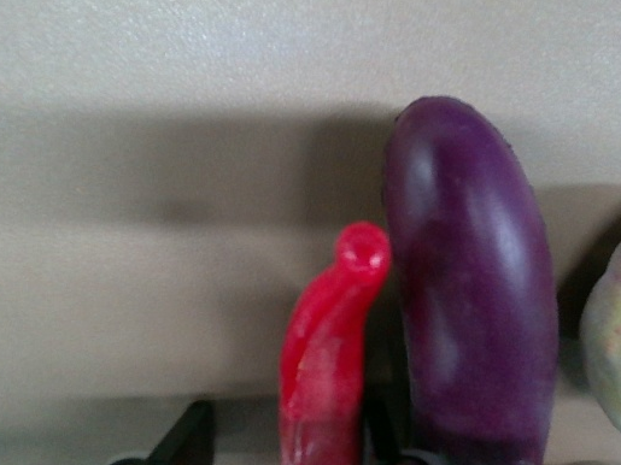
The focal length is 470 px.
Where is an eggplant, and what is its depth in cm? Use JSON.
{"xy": [472, 255], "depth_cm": 10.9}
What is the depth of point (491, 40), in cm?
12.7
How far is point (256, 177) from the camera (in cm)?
13.1
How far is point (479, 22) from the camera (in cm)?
12.5
